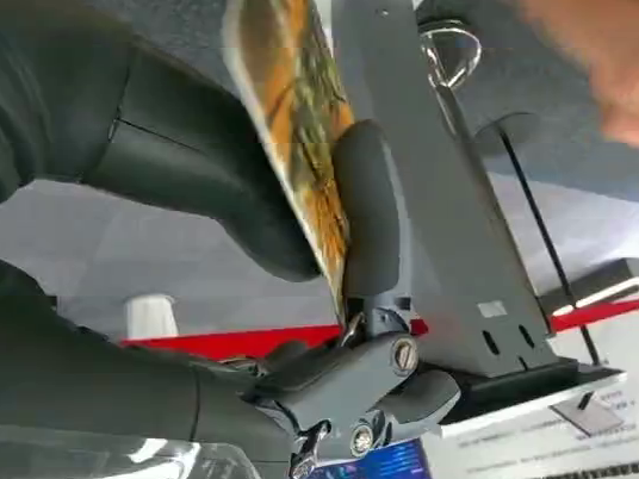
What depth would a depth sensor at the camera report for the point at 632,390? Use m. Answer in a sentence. The camera depth at the point at 632,390 is 4.23 meters.
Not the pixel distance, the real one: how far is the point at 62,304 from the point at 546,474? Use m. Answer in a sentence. Measured in 3D, the distance from the point at 62,304 to the point at 546,474 is 4.45 meters.
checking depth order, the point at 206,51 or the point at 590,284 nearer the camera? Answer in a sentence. When the point at 206,51 and the point at 590,284 are compared by distance to the camera, the closer is the point at 206,51.
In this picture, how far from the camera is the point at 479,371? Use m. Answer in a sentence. In this image, the depth of the point at 479,371 is roughly 0.82 meters.
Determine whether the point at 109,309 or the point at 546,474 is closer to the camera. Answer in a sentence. In this photo, of the point at 109,309 and the point at 546,474, the one closer to the camera is the point at 109,309.
